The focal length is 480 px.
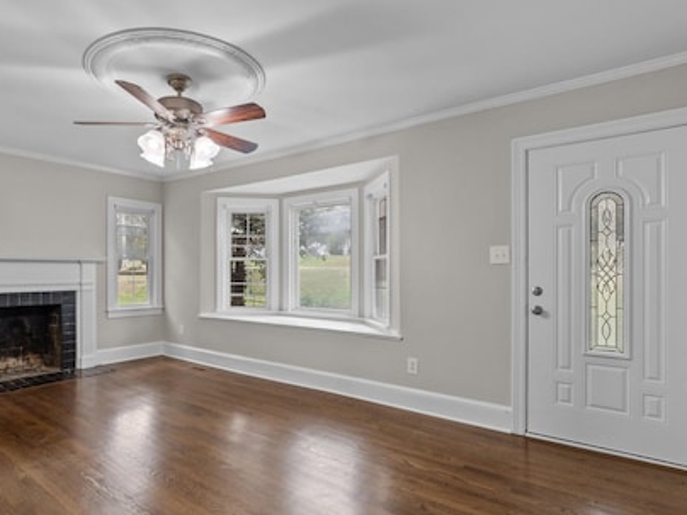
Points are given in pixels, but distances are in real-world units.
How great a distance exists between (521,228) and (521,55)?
1130mm

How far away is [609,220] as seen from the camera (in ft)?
10.6

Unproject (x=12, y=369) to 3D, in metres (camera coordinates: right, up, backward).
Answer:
(-3.50, -1.18, -4.66)

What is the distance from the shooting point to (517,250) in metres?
3.48

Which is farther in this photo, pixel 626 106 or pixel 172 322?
pixel 172 322

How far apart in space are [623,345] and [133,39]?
3349 mm

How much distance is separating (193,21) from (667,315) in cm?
310

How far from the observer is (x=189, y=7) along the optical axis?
7.17ft

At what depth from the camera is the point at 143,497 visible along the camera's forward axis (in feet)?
7.53

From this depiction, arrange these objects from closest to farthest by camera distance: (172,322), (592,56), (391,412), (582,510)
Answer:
1. (582,510)
2. (592,56)
3. (391,412)
4. (172,322)

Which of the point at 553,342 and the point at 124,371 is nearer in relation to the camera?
the point at 553,342

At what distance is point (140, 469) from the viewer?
102 inches

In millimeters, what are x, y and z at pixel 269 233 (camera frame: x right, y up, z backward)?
(-907, 280, -5649)

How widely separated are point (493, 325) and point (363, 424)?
119cm

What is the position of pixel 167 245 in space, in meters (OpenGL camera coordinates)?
(-2.24, 0.15, -5.84)

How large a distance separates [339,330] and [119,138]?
2.67 m

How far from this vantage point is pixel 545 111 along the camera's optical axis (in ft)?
11.3

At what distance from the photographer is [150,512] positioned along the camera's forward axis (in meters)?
2.16

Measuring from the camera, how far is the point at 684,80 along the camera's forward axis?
3023 millimetres

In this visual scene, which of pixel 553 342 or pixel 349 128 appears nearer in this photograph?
pixel 553 342

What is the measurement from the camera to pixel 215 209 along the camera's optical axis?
18.3ft

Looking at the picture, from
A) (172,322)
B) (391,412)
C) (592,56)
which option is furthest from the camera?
(172,322)

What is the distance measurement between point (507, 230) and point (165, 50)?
2.51 metres
